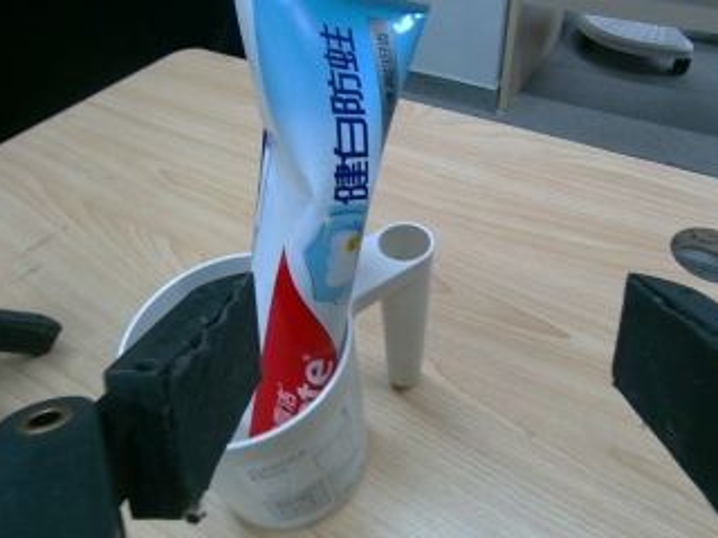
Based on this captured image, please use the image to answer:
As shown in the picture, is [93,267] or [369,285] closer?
[369,285]

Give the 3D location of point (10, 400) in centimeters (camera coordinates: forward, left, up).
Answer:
(26.9, 18.3, -6.9)

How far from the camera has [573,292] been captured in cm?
27.9

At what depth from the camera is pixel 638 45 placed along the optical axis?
1567 mm

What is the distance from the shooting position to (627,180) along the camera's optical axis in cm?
34.2

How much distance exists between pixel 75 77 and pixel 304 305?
164.1cm

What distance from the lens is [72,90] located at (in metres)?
1.469

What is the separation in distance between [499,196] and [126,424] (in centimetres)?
31.6

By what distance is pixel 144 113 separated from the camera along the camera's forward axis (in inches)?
18.48

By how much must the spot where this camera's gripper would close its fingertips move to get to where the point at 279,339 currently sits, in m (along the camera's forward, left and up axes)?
(0.034, 0.041, -0.014)

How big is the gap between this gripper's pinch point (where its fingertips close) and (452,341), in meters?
0.161

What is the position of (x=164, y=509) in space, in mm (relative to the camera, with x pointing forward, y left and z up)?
(69, 27, -33)

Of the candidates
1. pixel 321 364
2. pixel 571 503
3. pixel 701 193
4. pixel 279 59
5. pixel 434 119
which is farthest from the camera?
pixel 434 119

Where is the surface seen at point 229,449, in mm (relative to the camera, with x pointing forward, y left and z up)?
(136, 35, -49)

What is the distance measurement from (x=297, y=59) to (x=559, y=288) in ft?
0.733

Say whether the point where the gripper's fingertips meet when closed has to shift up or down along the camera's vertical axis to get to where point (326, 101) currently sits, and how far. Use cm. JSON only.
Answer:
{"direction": "up", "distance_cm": 4.6}

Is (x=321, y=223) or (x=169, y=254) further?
(x=169, y=254)

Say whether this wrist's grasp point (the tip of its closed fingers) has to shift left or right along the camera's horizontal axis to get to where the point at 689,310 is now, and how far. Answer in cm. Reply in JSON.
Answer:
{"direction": "right", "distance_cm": 3.5}

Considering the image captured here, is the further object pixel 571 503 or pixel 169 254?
pixel 169 254

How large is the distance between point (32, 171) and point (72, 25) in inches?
49.22

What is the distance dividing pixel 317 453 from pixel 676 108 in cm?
172.5

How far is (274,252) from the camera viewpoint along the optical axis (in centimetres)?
14.1

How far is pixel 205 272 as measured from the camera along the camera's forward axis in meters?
0.186

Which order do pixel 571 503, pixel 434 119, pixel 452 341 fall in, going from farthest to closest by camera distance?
pixel 434 119, pixel 452 341, pixel 571 503

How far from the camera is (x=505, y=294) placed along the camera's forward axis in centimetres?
28.3

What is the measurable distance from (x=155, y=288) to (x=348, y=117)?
23.6 cm

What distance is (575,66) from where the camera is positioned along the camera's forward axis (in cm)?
167.8
